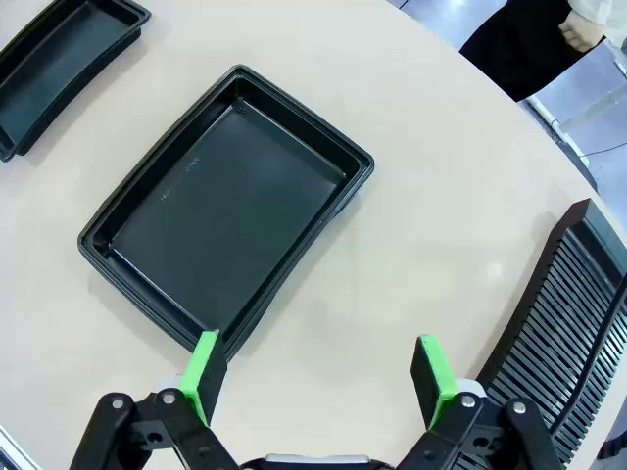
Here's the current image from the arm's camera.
Q1. depth from camera for point x=424, y=325
In millimeters, please. Format: JSON
A1. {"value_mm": 274}

Q2. Find the depth of point x=530, y=102. In millimeters, please. Format: JSON
A2. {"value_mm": 1431}

Q3. Point x=468, y=230 vs point x=196, y=327, which is nearer the lens? Format: JSON
A3. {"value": "point x=196, y=327"}

Q4. Could you estimate how far point x=374, y=224 is from the camera? In millimeters, please. Format: JSON
A4. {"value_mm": 280}

